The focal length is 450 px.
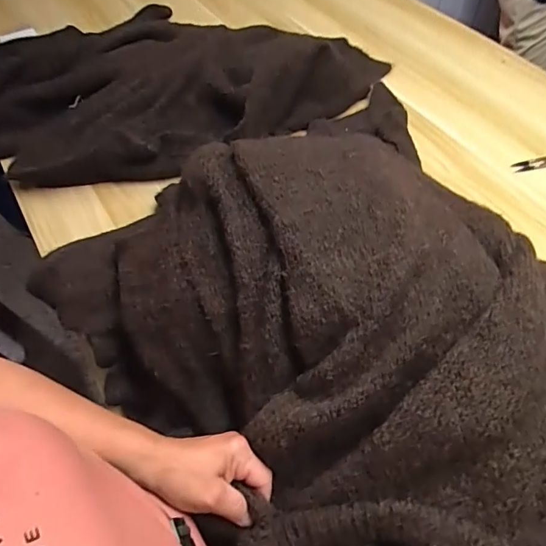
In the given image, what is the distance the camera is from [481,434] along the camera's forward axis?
33.7 cm

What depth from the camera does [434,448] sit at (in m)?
0.350

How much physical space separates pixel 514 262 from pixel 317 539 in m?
0.287

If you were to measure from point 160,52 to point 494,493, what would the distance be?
2.466ft

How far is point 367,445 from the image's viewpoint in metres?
0.372

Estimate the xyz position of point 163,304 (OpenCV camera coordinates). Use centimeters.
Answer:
(-11.3, 3.4, 48.3)

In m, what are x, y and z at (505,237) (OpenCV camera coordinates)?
(0.223, -0.033, 0.416)

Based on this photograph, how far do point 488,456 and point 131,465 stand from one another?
10.71 inches

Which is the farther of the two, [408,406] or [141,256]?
[141,256]

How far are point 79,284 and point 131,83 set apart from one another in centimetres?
36.5

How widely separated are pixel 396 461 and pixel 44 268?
20.06 inches

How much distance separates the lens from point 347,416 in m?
0.384

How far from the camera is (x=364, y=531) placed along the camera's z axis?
35.4cm

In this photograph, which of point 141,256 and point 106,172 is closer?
point 141,256

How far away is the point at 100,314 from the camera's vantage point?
556mm

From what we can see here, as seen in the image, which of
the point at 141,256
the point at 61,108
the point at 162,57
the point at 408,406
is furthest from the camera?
the point at 61,108

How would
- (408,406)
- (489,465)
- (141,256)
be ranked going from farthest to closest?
(141,256)
(408,406)
(489,465)

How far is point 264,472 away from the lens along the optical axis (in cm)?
38.9

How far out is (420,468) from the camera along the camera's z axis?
35.1cm

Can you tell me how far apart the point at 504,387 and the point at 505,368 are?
0.015 meters

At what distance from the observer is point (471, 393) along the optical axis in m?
0.346

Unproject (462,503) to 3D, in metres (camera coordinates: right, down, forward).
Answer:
(0.143, 0.173, 0.332)
